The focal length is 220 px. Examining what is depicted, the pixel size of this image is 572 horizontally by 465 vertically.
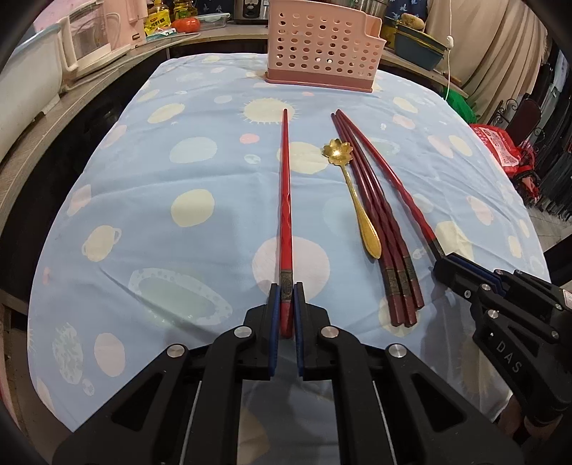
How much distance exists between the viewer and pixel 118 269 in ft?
0.406

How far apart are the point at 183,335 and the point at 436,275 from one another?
0.179 m

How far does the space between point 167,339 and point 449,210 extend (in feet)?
0.866

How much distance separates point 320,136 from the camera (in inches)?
8.45

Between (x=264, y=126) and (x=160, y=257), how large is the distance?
0.546 feet

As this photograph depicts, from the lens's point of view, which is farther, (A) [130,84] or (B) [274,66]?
(A) [130,84]

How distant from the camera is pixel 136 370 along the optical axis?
0.092m

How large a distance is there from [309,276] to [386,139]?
7.75 inches

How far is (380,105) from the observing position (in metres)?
0.279

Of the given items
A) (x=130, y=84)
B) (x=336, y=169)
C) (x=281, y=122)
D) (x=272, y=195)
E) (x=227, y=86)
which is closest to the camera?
(x=272, y=195)

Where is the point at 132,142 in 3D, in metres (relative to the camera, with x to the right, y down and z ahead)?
(-0.180, -0.105, 0.196)

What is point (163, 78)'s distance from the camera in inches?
11.98

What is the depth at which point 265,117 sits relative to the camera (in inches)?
8.90

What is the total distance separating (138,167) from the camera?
174 mm

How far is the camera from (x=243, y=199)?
6.39 inches

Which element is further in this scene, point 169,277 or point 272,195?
point 272,195

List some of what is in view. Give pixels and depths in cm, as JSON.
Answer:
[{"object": "bright red chopstick", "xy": [285, 200], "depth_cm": 16.2}]

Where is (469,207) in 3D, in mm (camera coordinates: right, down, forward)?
(211, -28, 187)
